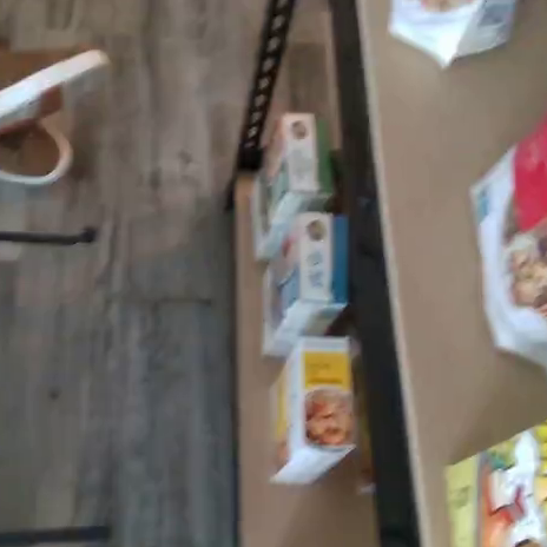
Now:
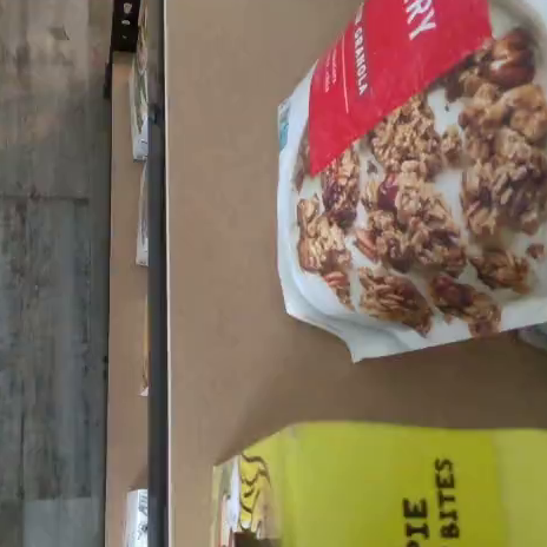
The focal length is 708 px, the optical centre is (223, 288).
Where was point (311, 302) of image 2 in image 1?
[524, 332]
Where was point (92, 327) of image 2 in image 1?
[220, 418]
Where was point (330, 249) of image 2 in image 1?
[544, 285]
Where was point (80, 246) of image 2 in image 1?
[208, 344]
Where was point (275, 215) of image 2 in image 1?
[477, 270]
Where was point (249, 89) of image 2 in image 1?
[444, 175]
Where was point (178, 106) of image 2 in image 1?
[391, 190]
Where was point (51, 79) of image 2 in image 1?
[179, 198]
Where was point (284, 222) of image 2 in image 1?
[493, 272]
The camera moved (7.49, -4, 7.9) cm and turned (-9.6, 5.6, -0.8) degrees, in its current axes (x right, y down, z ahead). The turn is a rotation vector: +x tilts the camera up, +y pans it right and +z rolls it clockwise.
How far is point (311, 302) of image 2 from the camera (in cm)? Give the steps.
Same point in image 1: (524, 332)
Lens distortion: small
Corrected for the turn = (524, 332) rotated by (9.6, -5.6, 0.8) degrees = (446, 217)
Shift in x = 446 - 311 = 135 px
Pixels from centre = 446 - 223 = 223 px
Depth = (focal length * move right - pixels from centre * move ahead) / shift = (708 * 7.49 - 223 * 7.9) / 135 = (5302.92 - 1761.7) / 135 = 3541.22 / 135 = 26.2 cm
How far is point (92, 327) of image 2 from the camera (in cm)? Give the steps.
Same point in image 1: (220, 418)
Lens distortion: small
Corrected for the turn = (220, 418) rotated by (9.6, -5.6, 0.8) degrees = (150, 298)
Shift in x = 150 - 92 = 58 px
Pixels from centre = 150 - 223 = -73 px
Depth = (focal length * move right - pixels from centre * move ahead) / shift = (708 * 7.49 - (-73) * 7.9) / 58 = (5302.92 - (-576.7)) / 58 = 5879.62 / 58 = 101.4 cm
